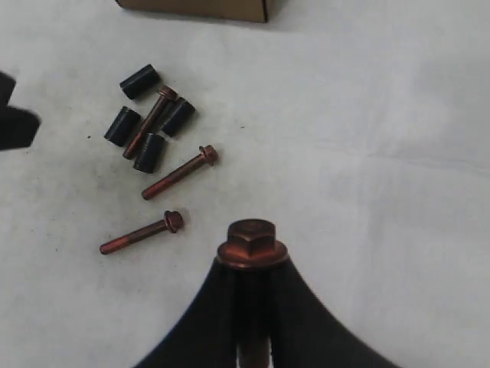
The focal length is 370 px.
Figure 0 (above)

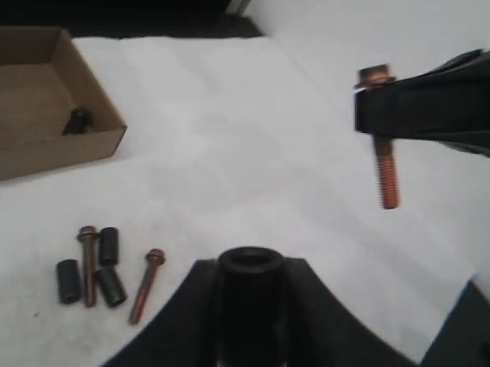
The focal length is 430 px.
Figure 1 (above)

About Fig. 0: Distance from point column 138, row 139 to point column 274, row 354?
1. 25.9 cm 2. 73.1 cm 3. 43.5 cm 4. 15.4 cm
1
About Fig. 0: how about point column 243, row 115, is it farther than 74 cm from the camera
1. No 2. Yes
1
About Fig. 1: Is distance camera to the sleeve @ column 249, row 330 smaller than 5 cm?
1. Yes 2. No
2
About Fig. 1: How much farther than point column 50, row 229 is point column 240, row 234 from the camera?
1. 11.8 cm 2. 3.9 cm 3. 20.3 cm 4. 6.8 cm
1
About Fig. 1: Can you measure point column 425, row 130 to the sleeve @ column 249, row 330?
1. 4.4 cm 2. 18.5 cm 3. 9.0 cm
2
